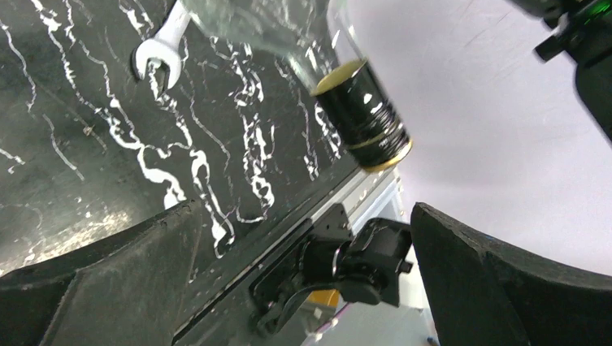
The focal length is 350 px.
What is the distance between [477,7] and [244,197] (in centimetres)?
39.9

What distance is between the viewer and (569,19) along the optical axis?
168 mm

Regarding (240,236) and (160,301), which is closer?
(160,301)

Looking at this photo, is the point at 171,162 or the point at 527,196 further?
the point at 527,196

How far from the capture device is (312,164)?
491mm

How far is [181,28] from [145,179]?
15.1 cm

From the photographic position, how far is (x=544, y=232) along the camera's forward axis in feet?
1.817

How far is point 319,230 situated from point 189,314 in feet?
0.667

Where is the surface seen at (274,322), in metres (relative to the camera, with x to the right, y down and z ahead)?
(-0.037, 0.173, 0.408)

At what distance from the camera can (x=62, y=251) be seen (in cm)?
26.0

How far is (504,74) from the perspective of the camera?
482mm

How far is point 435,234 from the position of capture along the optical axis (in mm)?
123

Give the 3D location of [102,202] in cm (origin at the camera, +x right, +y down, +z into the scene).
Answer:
(-16.4, 2.4, 28.2)

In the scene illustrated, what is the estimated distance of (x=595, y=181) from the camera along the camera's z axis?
0.479 metres

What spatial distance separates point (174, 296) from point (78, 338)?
5.1 cm

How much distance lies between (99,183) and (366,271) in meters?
0.258

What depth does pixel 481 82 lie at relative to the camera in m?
0.503

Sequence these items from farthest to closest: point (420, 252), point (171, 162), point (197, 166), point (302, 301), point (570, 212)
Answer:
point (570, 212)
point (302, 301)
point (197, 166)
point (171, 162)
point (420, 252)

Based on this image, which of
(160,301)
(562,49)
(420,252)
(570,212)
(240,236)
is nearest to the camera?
(160,301)

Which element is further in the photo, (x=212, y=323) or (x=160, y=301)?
(x=212, y=323)

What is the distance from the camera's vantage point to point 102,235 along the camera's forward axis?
0.281 meters

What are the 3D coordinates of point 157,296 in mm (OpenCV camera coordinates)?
(-46, 39, 110)

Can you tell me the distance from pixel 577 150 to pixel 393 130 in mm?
465
